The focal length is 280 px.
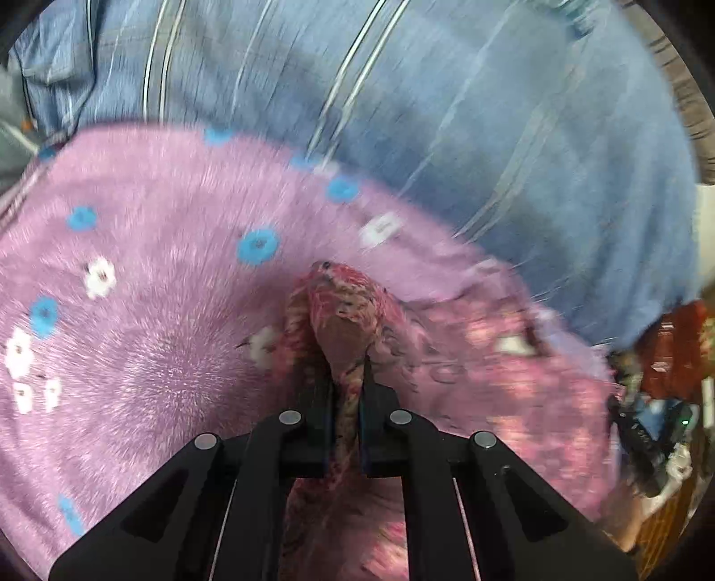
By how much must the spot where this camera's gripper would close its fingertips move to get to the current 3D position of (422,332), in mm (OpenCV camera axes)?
(46, -12, 27)

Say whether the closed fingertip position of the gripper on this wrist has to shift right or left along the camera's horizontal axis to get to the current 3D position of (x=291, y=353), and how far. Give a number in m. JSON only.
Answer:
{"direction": "left", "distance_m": 0.023}

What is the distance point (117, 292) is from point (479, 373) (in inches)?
8.50

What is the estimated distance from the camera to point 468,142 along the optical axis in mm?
176

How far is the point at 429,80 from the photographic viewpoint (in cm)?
14.7

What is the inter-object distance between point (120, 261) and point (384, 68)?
20.0cm

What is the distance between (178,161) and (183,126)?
0.036 m

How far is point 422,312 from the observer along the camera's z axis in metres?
0.167

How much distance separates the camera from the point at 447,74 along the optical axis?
0.469 ft

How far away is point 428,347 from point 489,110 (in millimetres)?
186

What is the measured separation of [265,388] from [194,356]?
0.109 ft

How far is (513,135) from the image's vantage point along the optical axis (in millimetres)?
169

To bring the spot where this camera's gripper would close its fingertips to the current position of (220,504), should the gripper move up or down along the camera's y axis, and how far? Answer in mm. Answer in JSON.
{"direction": "down", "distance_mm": 24}

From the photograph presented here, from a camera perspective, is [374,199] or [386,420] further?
[374,199]

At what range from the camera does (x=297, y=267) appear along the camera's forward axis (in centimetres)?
13.7

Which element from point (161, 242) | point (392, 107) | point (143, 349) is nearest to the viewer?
point (143, 349)

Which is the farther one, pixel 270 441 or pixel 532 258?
pixel 532 258

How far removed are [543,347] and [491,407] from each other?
120 mm

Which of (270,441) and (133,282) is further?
(133,282)

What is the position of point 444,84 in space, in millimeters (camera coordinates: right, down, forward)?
(71, -152, 148)

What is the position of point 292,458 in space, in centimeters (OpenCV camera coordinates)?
(-1.5, 4.5, 6.5)

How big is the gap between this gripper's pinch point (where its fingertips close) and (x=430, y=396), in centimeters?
5.1

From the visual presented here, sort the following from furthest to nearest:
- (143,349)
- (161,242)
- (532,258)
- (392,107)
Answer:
(532,258) → (392,107) → (161,242) → (143,349)

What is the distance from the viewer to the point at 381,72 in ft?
0.470

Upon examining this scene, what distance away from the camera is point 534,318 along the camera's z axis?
0.234 m

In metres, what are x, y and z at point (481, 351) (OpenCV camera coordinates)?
(0.096, 0.041, 0.176)

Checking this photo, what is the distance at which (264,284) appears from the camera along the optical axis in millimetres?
126
